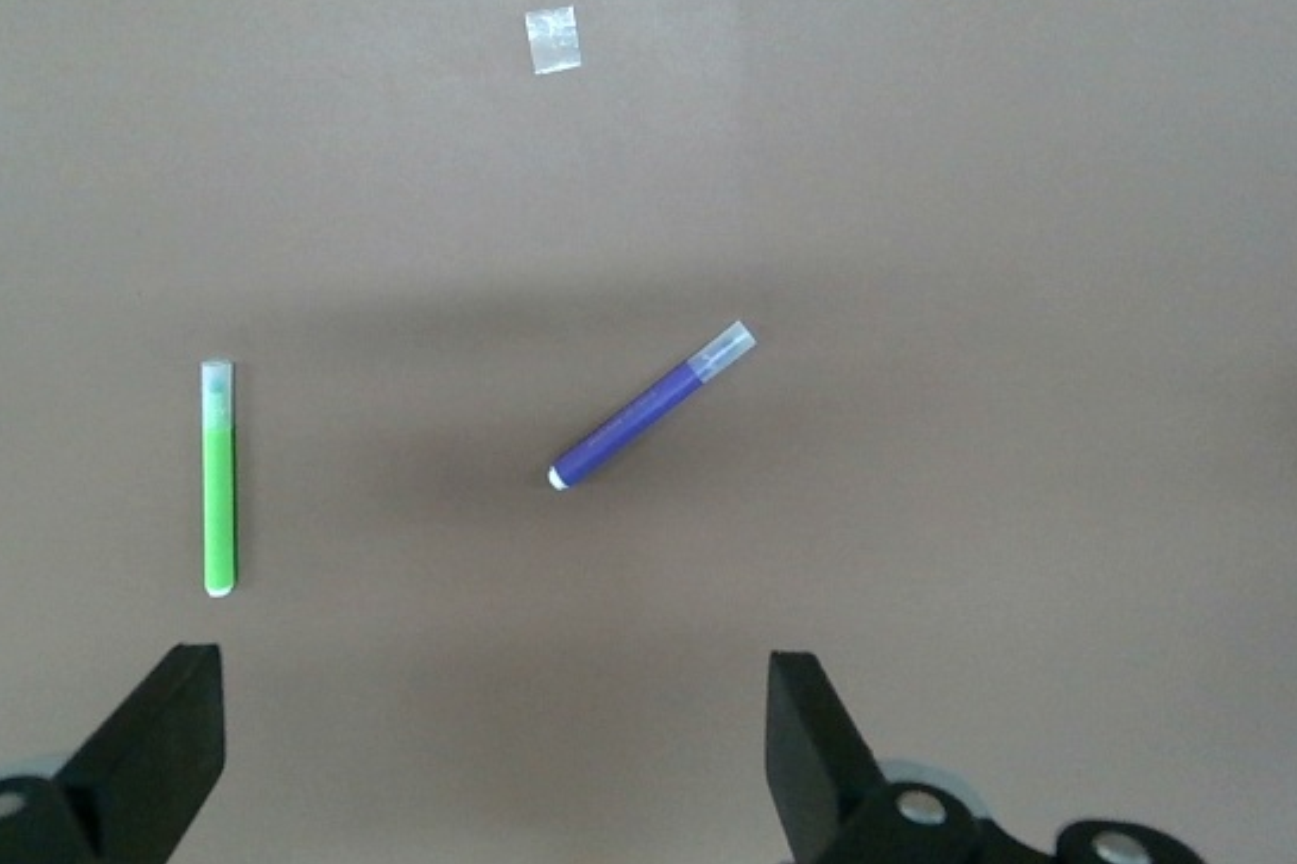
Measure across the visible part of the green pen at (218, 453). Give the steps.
Actual size ≈ 13.4 cm
Opposite edges: (218, 360), (218, 596)
Size in pixels = 596 − 360 = 236 px
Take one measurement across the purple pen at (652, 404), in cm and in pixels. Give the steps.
Actual size ≈ 13.2 cm
Opposite edges: (551, 484), (748, 331)
Size in pixels = √((748 − 551)² + (484 − 331)²) = 249 px
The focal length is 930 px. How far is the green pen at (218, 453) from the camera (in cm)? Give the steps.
Depth = focal length × actual size ÷ size in pixels = 930 × 13.4 ÷ 236 = 52.8 cm
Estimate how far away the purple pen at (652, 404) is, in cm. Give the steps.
Depth = focal length × actual size ÷ size in pixels = 930 × 13.2 ÷ 249 = 49.3 cm
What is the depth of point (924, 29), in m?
0.453
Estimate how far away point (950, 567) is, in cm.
51.0
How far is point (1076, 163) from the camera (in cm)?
46.6
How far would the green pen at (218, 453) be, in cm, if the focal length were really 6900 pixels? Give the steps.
Depth = focal length × actual size ÷ size in pixels = 6900 × 13.4 ÷ 236 = 391.8 cm
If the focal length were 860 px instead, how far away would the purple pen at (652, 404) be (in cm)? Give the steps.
Depth = focal length × actual size ÷ size in pixels = 860 × 13.2 ÷ 249 = 45.6 cm
